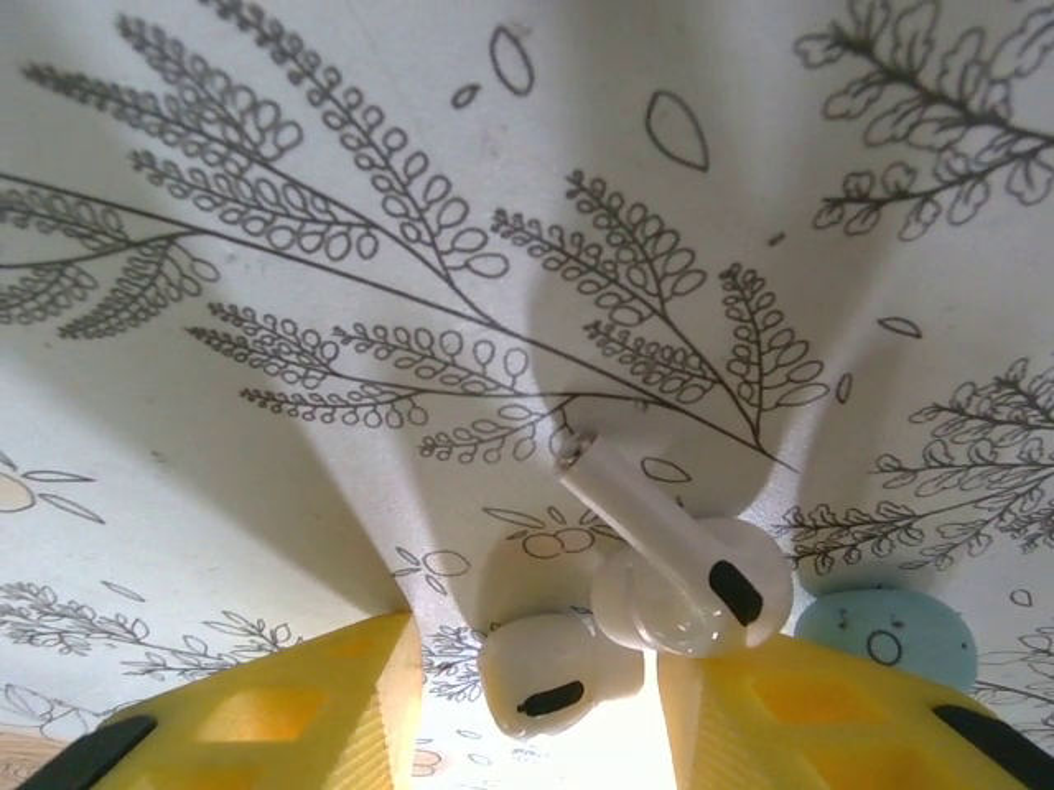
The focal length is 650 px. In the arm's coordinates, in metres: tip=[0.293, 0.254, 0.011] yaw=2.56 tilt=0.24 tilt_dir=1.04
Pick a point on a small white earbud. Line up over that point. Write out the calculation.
Small white earbud: at (547, 665)
Spot straight below the gripper: (539, 639)
Gap right in the picture ≈ 0.001 m
Gap up in the picture ≈ 0.004 m
Picture right, in the arm's axes = (cos(yaw), sin(yaw)) = (cos(2.56), sin(2.56)) = (-0.836, 0.549)
Picture up, in the arm's axes = (-sin(yaw), cos(yaw)) = (-0.549, -0.836)
Move = gap right · picture right + gap up · picture up = 0.001 · (-0.836, 0.549) + 0.004 · (-0.549, -0.836) = (-0.003, -0.003) m
Goal = tip + move = (0.293, 0.254) + (-0.003, -0.003) = (0.290, 0.251) m
Distance to move = √((-0.003)² + (-0.003)²) = 0.004 m
Lined up to begin with (within 0.02 m)? 0.004 < 0.02, so yes
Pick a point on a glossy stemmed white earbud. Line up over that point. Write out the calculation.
Glossy stemmed white earbud: at (700, 588)
Spot straight below the gripper: (539, 639)
Gap right in the picture ≈ 0.015 m
Gap up in the picture ≈ 0.034 m
Picture right, in the arm's axes = (cos(yaw), sin(yaw)) = (cos(2.56), sin(2.56)) = (-0.836, 0.549)
Picture up, in the arm's axes = (-sin(yaw), cos(yaw)) = (-0.549, -0.836)
Move = gap right · picture right + gap up · picture up = 0.015 · (-0.836, 0.549) + 0.034 · (-0.549, -0.836) = (-0.031, -0.020) m
Goal = tip + move = (0.293, 0.254) + (-0.031, -0.020) = (0.262, 0.234) m
Distance to move = √((-0.031)² + (-0.020)²) = 0.037 m
Lined up to begin with (within 0.02 m)? 0.037 ≥ 0.02, so no
